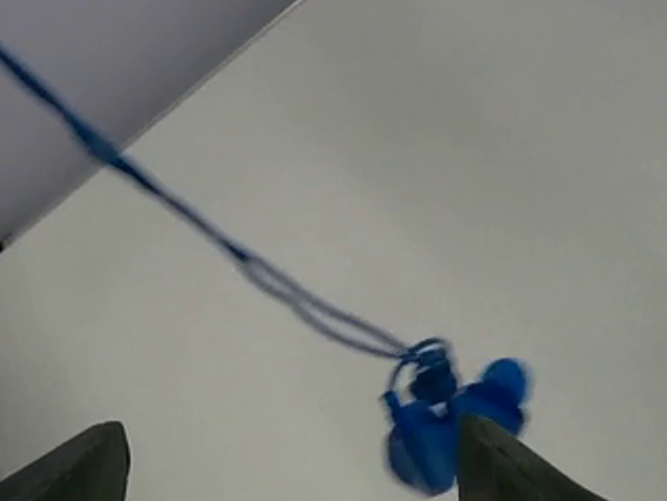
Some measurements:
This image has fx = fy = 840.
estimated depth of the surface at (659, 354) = 13.9 inches
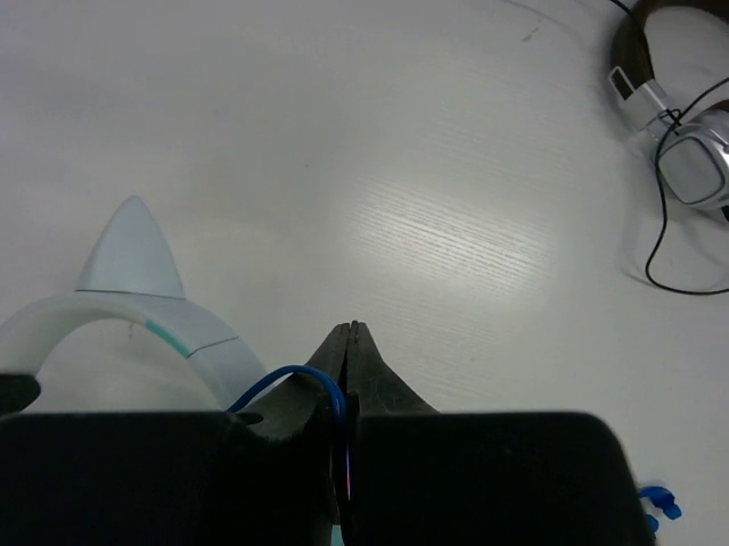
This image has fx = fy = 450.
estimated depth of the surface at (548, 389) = 13.5 inches
